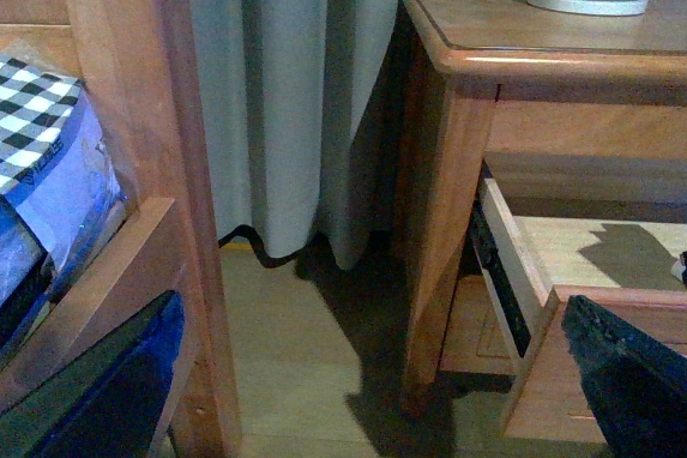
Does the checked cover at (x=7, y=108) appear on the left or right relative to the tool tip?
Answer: left
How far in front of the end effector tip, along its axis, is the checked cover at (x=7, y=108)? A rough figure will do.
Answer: 19 cm
